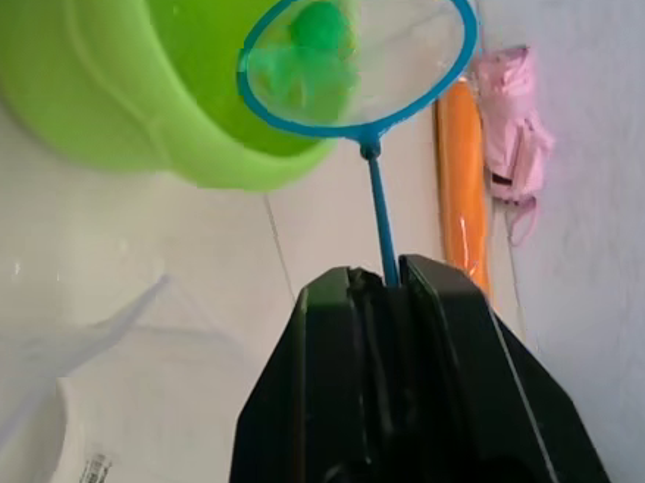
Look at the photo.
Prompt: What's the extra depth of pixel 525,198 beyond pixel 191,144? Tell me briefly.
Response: That's about 47.0 centimeters.

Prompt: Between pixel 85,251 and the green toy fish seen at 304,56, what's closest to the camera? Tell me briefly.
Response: Pretty sure it's the green toy fish seen at 304,56.

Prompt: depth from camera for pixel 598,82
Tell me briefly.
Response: The camera is 59.6 centimeters from pixel 598,82.

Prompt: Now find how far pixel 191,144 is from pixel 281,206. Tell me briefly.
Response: About 17.9 centimeters, straight-line.

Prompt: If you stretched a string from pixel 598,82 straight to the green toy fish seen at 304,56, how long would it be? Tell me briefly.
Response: Close to 52.0 centimeters.

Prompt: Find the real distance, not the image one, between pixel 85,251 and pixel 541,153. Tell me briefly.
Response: 50.2 centimeters

